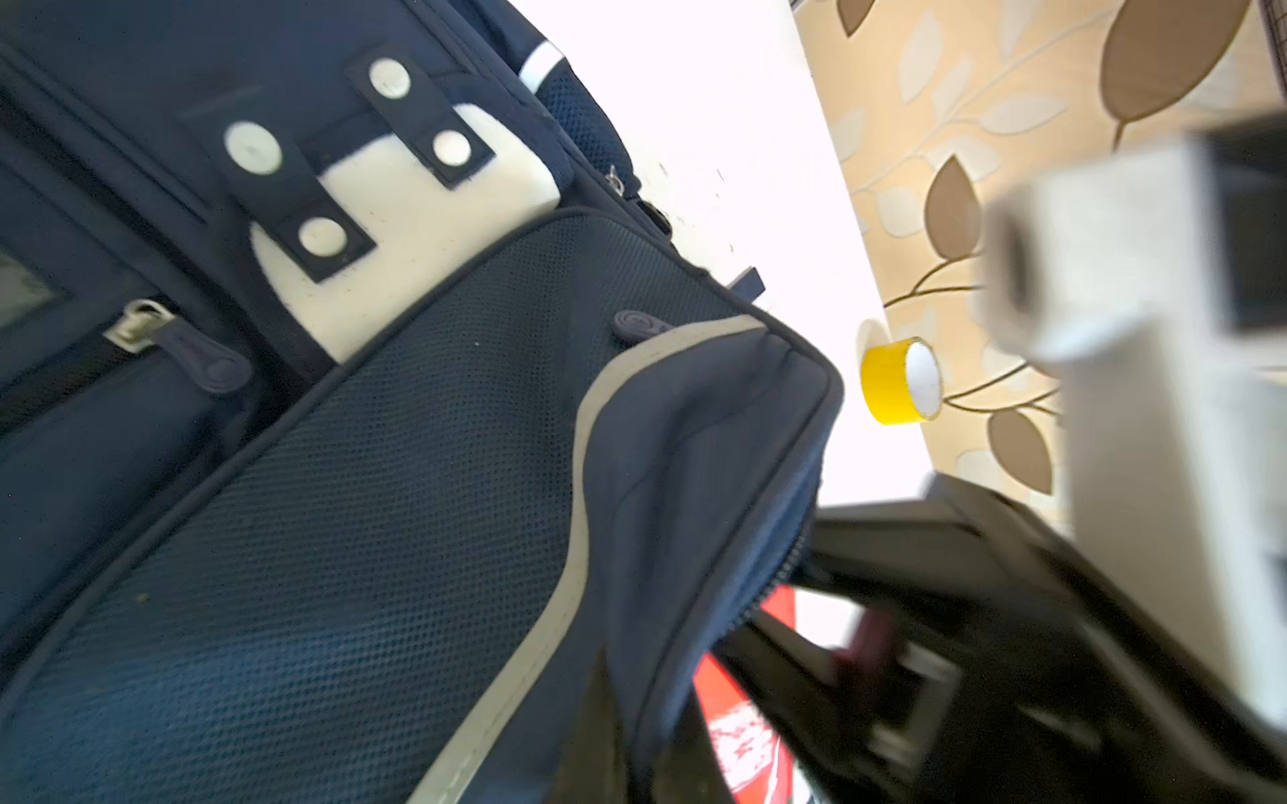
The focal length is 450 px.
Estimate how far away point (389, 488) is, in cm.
13.9
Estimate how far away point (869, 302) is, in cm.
54.4
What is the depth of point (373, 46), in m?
0.190
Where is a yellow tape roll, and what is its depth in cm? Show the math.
Pixel: (902, 380)
Endpoints: (863, 394), (940, 374)
Span in pixels = sqrt((940 - 863)^2 + (394 - 374)^2) = 80 px
Actual span ≈ 9.1 cm
Distance = focal length * actual span / span in pixels = 450 * 9.1 / 80 = 51.2 cm
